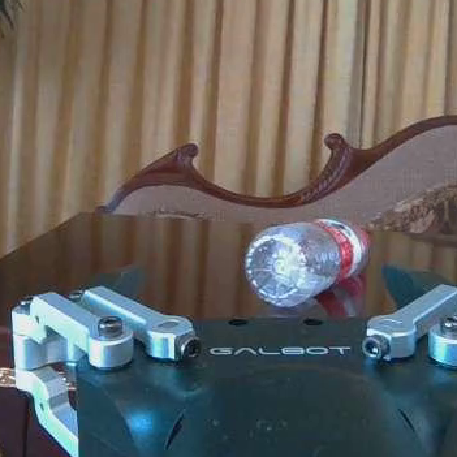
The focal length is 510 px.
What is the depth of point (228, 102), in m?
2.504
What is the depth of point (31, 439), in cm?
35.1
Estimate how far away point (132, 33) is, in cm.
247.6
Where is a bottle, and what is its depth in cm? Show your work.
Pixel: (294, 259)
Edges: (289, 224), (324, 289)
Size in pixels = sqrt((324 - 289)^2 + (289 - 224)^2) = 74 px
Real size ≈ 6.1 cm
Depth = focal length * real size / size in pixels = 510 * 6.1 / 74 = 42.0 cm
